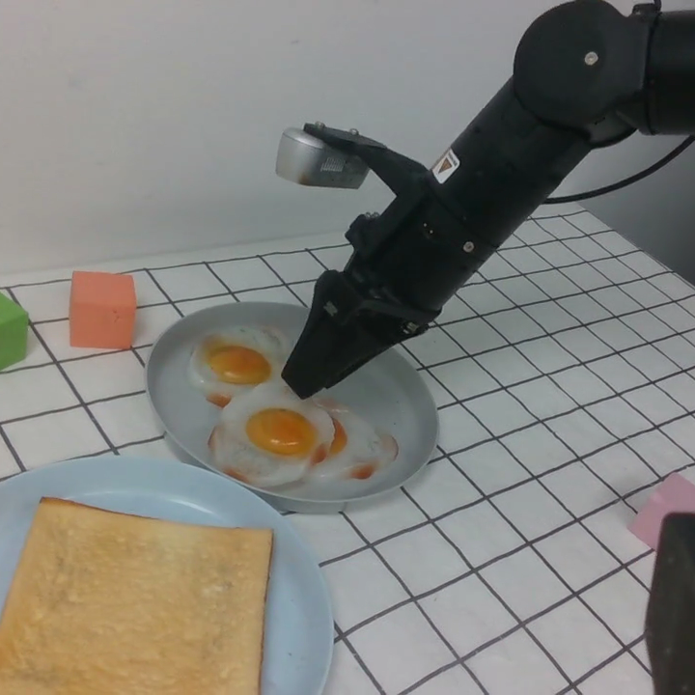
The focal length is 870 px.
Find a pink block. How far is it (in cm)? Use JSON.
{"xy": [676, 495], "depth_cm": 60.4}
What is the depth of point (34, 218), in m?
0.598
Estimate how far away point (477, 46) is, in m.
0.763
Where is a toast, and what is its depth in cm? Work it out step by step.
Position in the image: (135, 601)
Edge pixels: (7, 595), (263, 618)
Apparent size = √((263 - 7)² + (618 - 595)²) = 257 px
Actual size ≈ 11.7 cm
Distance = focal length · actual size / apparent size = 870 · 11.7 / 257 = 39.6 cm
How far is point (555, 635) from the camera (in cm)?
50.6
